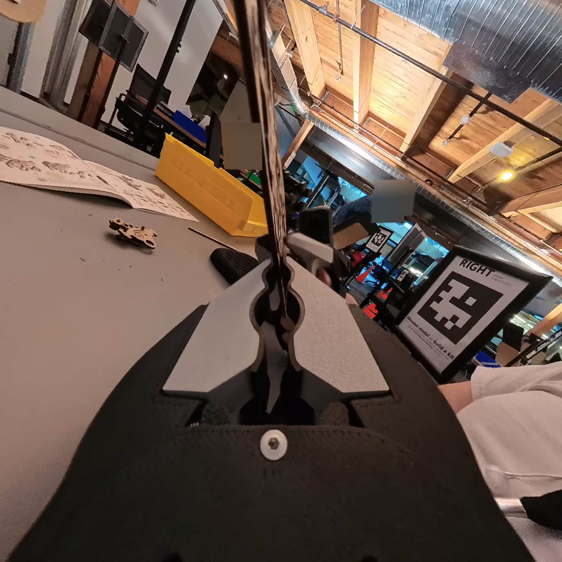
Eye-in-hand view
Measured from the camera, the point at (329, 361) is 7 cm away.
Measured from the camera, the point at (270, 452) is 5 cm away.
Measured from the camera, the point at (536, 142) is 339 cm away.
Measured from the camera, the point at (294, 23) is 378 cm away.
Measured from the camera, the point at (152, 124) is 210 cm away.
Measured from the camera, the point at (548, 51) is 160 cm away.
